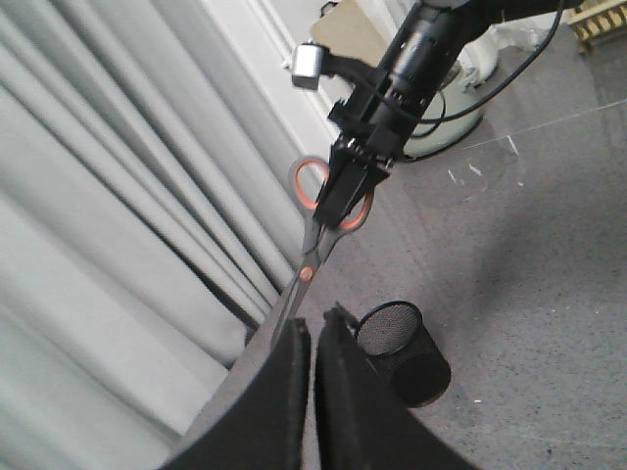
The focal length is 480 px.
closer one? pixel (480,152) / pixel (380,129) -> pixel (380,129)
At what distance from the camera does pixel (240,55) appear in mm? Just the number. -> 1036
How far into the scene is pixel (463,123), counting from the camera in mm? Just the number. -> 1107
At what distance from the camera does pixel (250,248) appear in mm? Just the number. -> 992
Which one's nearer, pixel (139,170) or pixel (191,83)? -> pixel (139,170)
